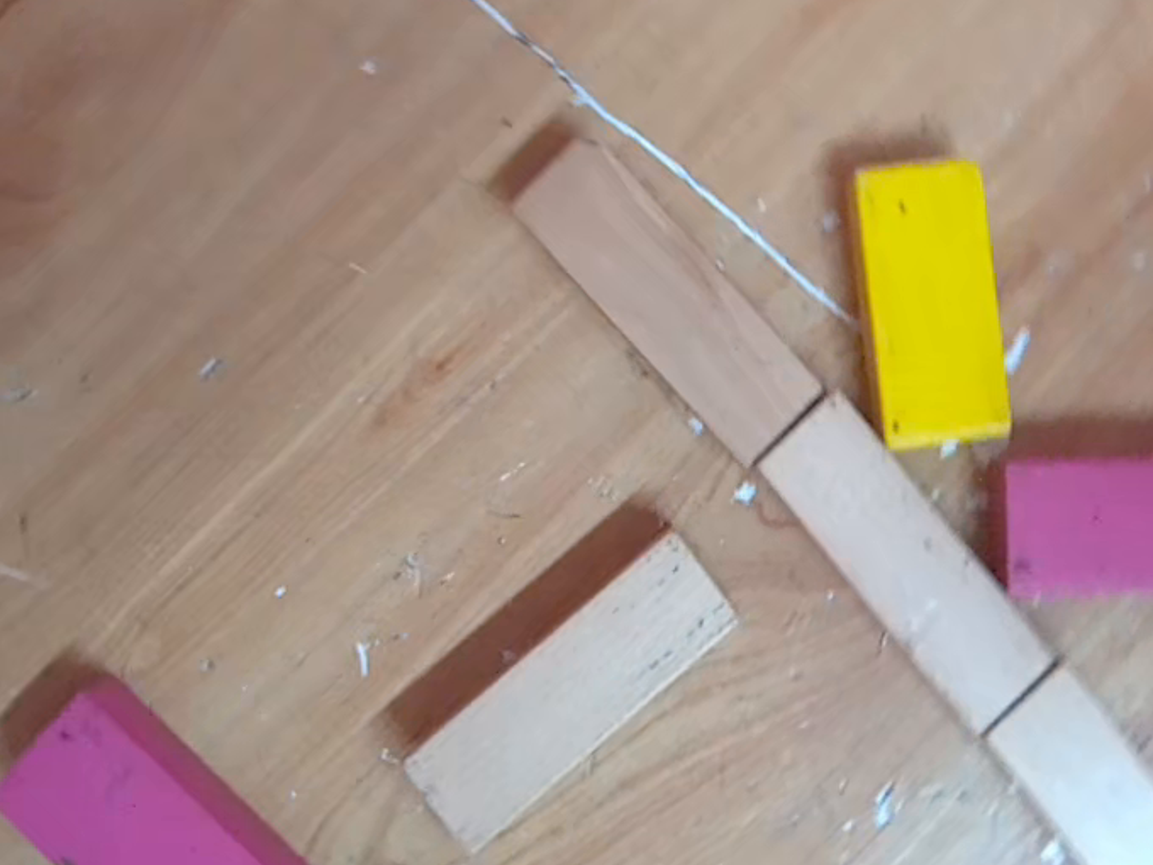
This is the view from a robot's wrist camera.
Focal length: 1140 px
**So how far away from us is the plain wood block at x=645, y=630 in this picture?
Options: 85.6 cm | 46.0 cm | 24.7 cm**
24.7 cm

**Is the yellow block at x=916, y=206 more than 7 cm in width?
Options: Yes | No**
No

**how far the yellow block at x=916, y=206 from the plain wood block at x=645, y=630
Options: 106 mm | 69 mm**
106 mm

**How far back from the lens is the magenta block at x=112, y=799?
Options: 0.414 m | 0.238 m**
0.238 m

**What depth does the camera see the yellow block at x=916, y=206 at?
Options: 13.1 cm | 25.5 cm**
25.5 cm

